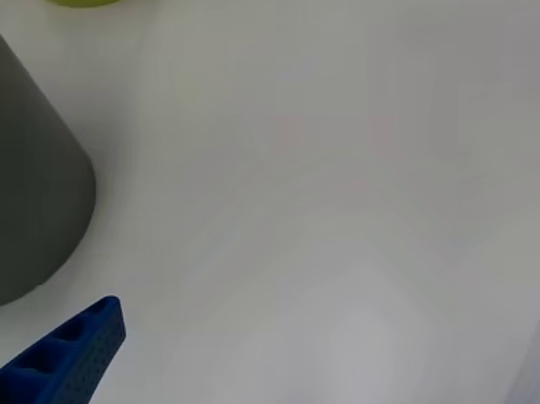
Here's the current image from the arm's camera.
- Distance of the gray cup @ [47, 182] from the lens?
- 14.5 inches.
